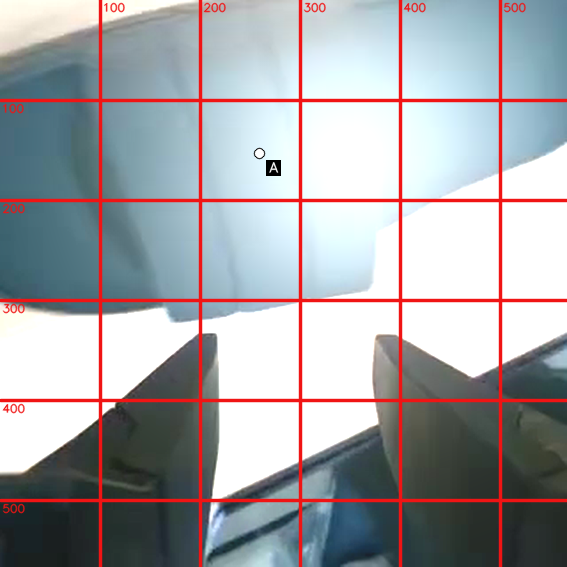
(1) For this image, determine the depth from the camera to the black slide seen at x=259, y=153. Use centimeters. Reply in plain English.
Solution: In camera coordinates, the black slide seen at x=259, y=153 has a depth of 15.9 cm.
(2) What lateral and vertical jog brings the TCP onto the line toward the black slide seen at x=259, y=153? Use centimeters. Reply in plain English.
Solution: The gripper is lined up with the black slide seen at x=259, y=153 once it moves 0.7 cm left and 2.8 cm up.
